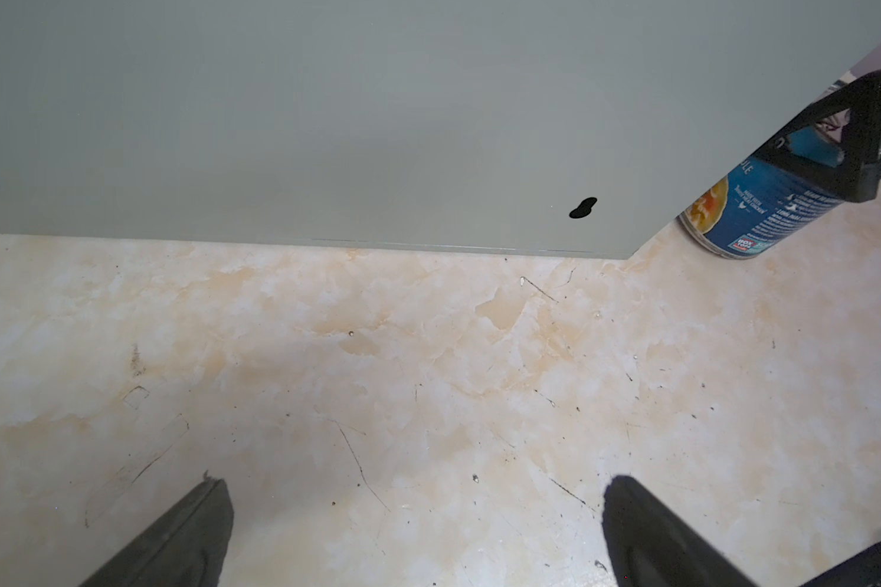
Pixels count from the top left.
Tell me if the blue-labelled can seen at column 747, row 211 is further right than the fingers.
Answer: Yes
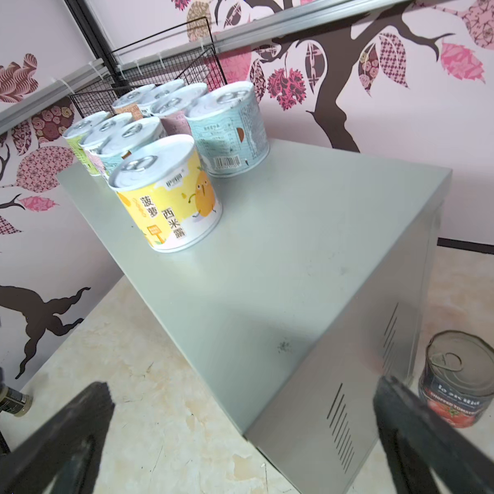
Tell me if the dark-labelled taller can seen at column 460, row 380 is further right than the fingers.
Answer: Yes
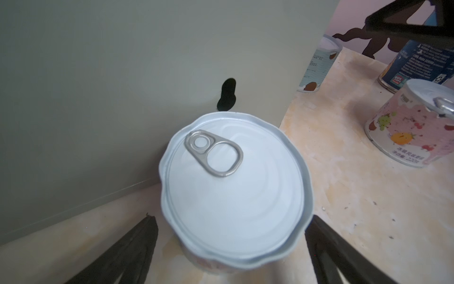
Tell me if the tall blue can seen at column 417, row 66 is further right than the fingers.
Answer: Yes
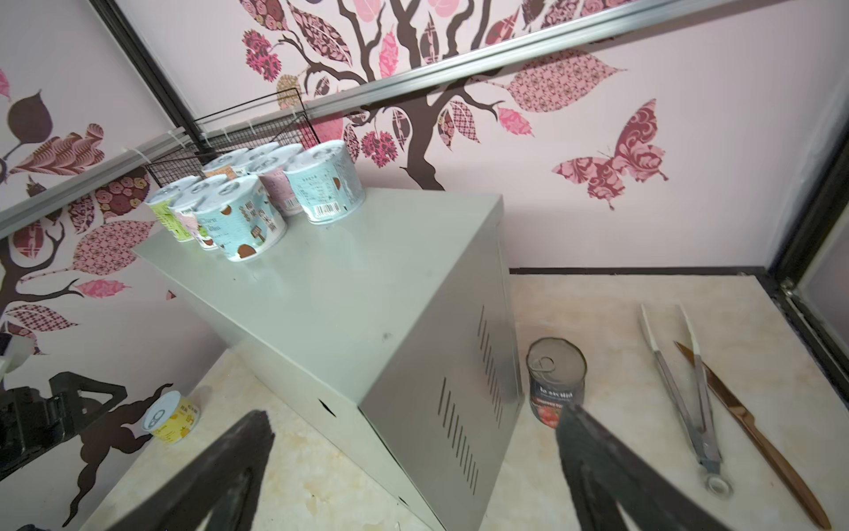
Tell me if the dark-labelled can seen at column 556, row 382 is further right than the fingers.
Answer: Yes
